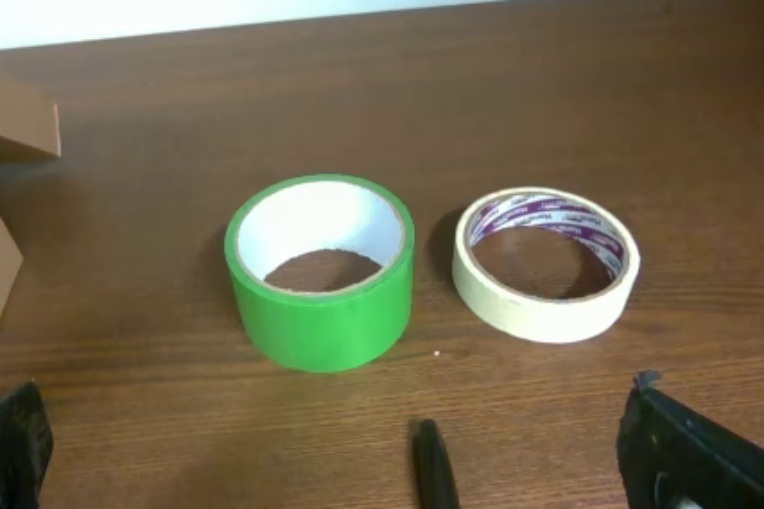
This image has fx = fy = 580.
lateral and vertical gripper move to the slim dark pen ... 39 mm right, 123 mm down
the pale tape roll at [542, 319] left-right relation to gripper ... Right
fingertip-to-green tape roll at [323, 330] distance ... 162 mm
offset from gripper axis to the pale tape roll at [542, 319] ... 96 mm right, 93 mm down
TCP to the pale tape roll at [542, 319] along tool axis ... 154 mm
